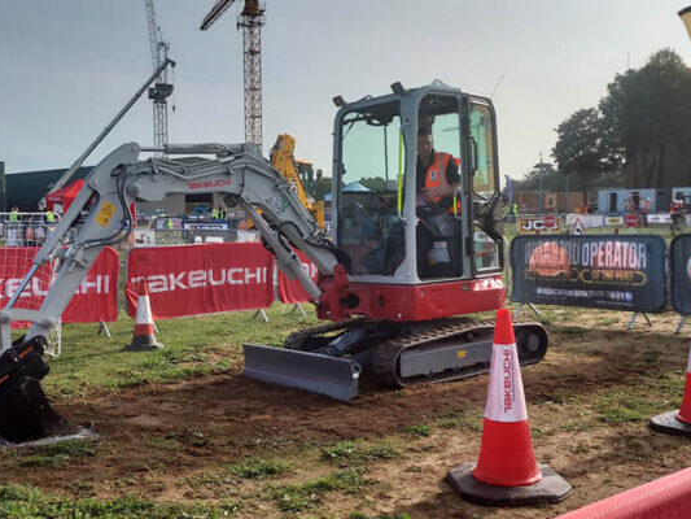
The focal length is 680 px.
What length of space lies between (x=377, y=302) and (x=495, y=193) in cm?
189

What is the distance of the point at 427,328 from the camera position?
7503 millimetres

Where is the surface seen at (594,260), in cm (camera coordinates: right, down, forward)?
(406, 1, 1107)

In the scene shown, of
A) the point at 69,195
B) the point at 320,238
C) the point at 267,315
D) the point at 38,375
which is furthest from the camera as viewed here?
the point at 69,195

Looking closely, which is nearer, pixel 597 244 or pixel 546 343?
pixel 546 343

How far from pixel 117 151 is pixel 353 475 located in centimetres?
350

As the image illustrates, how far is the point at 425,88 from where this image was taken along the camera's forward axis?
7002 mm

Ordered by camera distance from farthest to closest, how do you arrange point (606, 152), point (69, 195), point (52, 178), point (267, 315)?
point (606, 152), point (52, 178), point (69, 195), point (267, 315)

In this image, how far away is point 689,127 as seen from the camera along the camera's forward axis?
65.5 metres

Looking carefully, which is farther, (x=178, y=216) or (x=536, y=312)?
(x=178, y=216)

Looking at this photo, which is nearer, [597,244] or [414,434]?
[414,434]

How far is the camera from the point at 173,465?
4.88 meters

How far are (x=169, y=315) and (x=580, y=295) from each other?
684 centimetres

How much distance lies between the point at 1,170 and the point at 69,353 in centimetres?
5518

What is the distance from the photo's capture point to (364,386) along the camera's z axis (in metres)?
7.22

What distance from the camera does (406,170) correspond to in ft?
22.9

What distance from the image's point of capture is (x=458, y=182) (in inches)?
288

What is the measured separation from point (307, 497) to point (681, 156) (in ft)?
247

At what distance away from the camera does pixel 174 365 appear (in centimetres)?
838

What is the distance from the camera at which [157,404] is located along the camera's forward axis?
21.7ft

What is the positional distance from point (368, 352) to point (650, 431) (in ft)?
9.66

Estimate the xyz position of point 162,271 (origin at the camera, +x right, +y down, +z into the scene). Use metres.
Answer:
(-3.03, 0.20, 11.23)

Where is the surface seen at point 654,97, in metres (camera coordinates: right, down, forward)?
(30.87, -16.15, 67.90)
